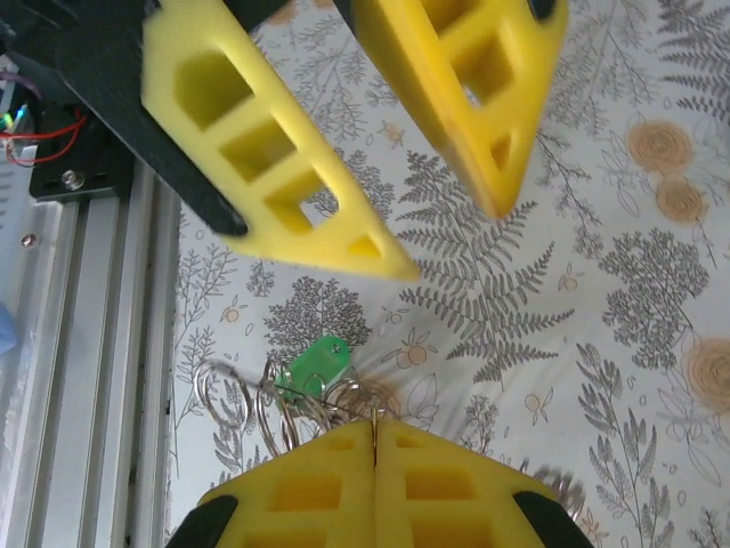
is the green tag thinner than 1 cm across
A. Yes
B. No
B
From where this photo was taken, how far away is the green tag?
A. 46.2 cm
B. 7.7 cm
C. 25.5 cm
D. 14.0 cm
C
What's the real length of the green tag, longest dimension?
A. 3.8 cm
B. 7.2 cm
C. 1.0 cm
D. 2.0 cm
A
